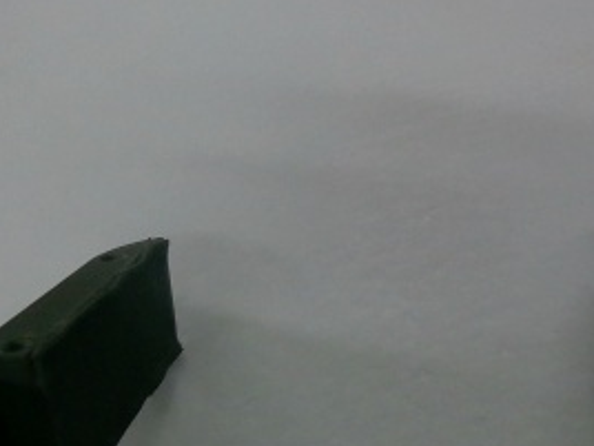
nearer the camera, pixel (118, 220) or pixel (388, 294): pixel (388, 294)
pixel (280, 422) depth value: 10.6 centimeters
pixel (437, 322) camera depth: 10.8 centimeters
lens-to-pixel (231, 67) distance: 15.0 centimeters
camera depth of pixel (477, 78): 13.3 centimeters
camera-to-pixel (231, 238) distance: 12.6 centimeters
